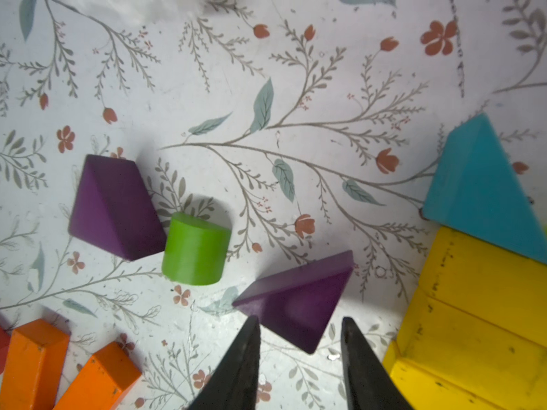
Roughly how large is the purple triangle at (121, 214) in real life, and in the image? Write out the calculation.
True size ~ 5.5 cm
Opposite edges: (112, 253), (135, 163)
Size in the image = sqrt((135 - 112)**2 + (253 - 163)**2) = 93 px
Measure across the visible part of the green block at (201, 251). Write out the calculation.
True size ~ 3.2 cm
Opposite edges: (166, 244), (225, 257)
Size in the image = sqrt((225 - 166)**2 + (257 - 244)**2) = 60 px
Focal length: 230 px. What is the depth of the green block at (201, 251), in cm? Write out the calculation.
Distance = focal length * true size / size in the image = 230 * 3.2 / 60 = 12.3 cm
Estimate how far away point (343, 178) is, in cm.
12.3
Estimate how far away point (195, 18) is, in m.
0.137
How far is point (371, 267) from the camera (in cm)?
12.1
